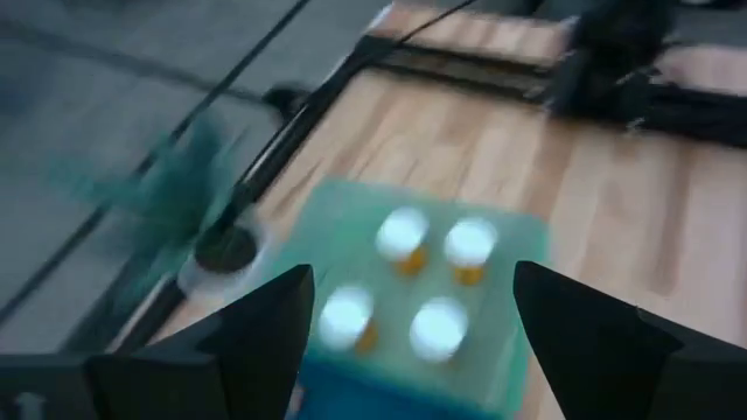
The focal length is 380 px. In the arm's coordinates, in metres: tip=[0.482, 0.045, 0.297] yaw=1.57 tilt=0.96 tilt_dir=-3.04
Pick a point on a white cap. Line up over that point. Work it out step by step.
White cap: at (439, 322)
Where the gripper would land: (436, 415)
Offset right in the image ≈ 0.010 m
Offset up in the image ≈ 0.064 m
Image right, in the arm's axes = (cos(yaw), sin(yaw)) = (cos(1.57), sin(1.57)) = (0.001, 1.000)
Image up, in the arm's axes = (-sin(yaw), cos(yaw)) = (-1.000, 0.001)
Move = offset right * image right + offset up * image up = 0.010 * (0.001, 1.000) + 0.064 * (-1.000, 0.001) = (-0.064, 0.010) m
New position = tip + move = (0.482, 0.045) + (-0.064, 0.010) = (0.418, 0.055) m
Length of the move = sqrt((-0.064)^2 + 0.010^2) = 0.065 m
Lined up before moving (within 0.02 m)? 0.065 >= 0.02, so no
